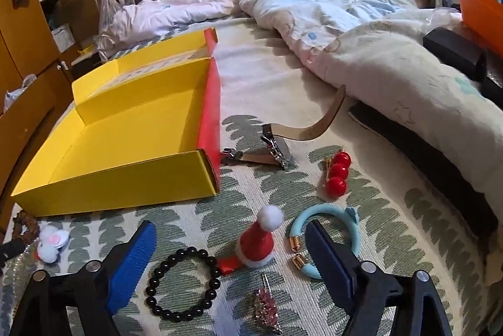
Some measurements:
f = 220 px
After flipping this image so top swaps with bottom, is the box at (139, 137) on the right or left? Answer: left
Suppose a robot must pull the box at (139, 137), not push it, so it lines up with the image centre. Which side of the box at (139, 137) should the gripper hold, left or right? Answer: right
